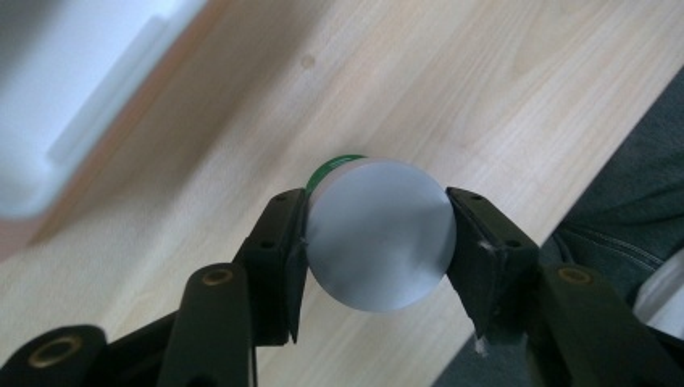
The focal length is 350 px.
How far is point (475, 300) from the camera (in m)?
0.08
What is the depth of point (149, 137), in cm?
14.5
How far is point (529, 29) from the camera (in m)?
0.17
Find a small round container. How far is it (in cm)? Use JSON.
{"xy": [379, 242], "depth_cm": 9.0}
